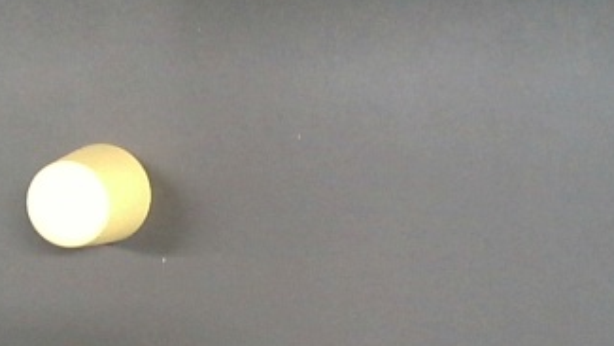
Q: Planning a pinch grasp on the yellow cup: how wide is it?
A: 64 millimeters
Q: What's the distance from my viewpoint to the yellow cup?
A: 482 millimeters
